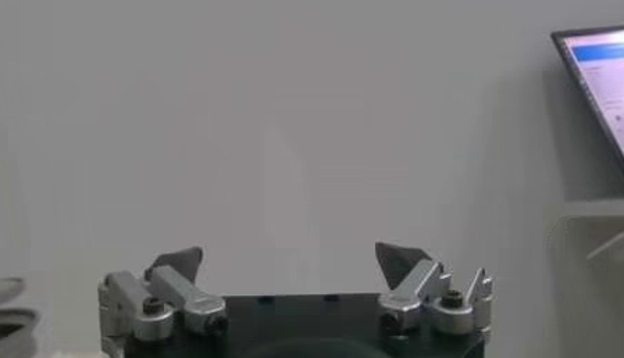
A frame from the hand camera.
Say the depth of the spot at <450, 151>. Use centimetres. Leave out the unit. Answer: 67.5
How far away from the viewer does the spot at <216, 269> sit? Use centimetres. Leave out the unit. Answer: 61.4
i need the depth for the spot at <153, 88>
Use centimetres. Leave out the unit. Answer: 61.1
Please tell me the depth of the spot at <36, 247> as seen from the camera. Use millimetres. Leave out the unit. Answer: 577
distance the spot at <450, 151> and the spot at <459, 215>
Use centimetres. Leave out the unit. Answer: 9.2
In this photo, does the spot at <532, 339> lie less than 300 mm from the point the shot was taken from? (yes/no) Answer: No
